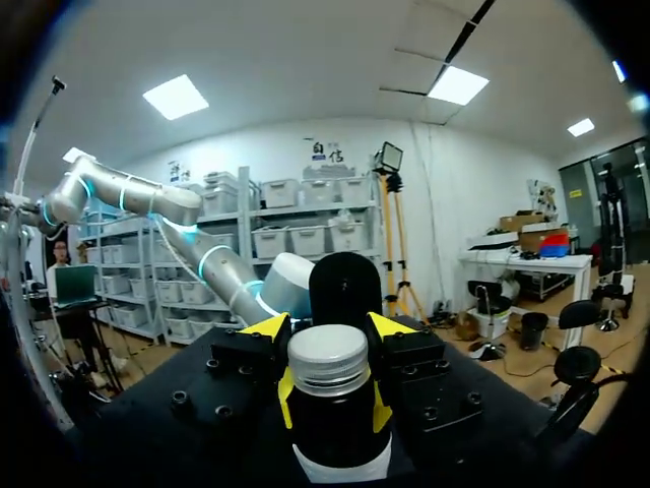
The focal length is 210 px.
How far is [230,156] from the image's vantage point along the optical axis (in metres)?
2.256

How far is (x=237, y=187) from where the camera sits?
185.0 cm

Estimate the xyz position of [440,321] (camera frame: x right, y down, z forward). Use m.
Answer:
(1.301, 0.969, 2.154)

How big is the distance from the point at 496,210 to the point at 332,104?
2624 mm

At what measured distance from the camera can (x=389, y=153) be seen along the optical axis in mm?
1612

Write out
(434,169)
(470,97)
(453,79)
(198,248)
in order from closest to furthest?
1. (198,248)
2. (453,79)
3. (470,97)
4. (434,169)

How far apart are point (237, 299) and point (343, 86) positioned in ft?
7.276

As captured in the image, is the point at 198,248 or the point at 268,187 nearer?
the point at 198,248

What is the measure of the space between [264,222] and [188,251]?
1.683 metres

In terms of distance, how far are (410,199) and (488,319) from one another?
1.546 meters

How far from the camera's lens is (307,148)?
91.15 inches

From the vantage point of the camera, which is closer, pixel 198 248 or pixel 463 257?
pixel 198 248

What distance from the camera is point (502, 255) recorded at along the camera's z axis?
4.789ft

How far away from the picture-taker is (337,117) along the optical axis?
2343mm

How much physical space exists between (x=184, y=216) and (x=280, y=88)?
1937 mm

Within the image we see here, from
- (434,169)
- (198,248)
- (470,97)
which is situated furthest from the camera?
(434,169)

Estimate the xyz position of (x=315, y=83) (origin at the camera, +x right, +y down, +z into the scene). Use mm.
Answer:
(-145, -1540, 1712)

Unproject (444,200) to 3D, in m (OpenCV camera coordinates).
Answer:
(1.403, -0.476, 2.335)

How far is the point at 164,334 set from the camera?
1532 mm

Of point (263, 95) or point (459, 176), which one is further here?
point (459, 176)

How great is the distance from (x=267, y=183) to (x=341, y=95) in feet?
4.190

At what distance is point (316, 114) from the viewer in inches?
88.49

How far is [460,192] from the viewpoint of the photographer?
235.5 centimetres
